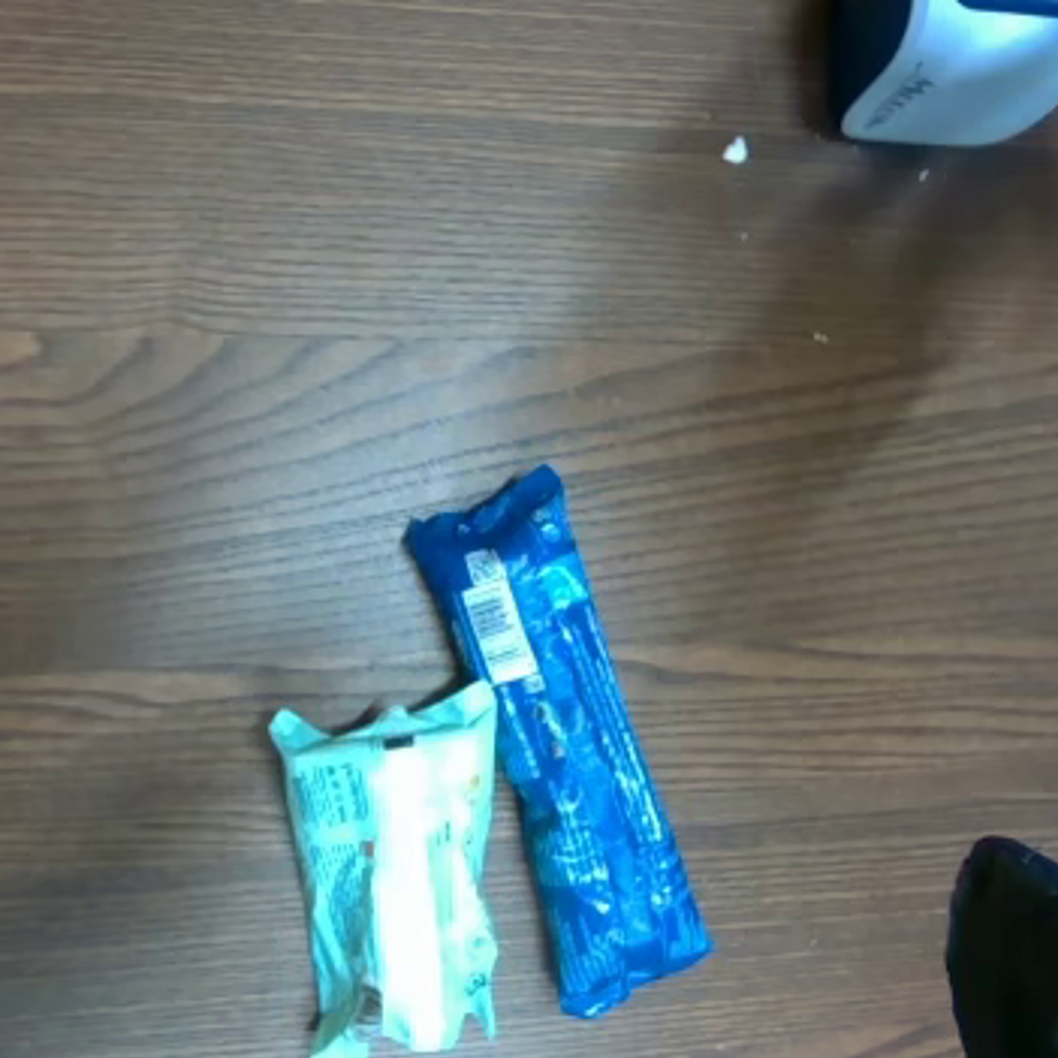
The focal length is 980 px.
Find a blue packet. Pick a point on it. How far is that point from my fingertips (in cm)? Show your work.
Where the fingertips would meet: pixel (411, 892), depth ≈ 9.5 cm
Blue packet: pixel (498, 559), depth ≈ 35.1 cm
Ahead = object depth - fingertip depth = 35.1 - 9.5 = 25.6 cm
Right of the fingertips ≈ 2.9 cm
Down from the fingertips ≈ -2.9 cm
Straight-line distance = √(ahead² + right² + down²) = √(25.6² + 2.9² + (-2.9)²) = 25.9 cm
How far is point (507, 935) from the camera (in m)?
0.374
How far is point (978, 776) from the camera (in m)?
0.416
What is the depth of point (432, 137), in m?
0.382
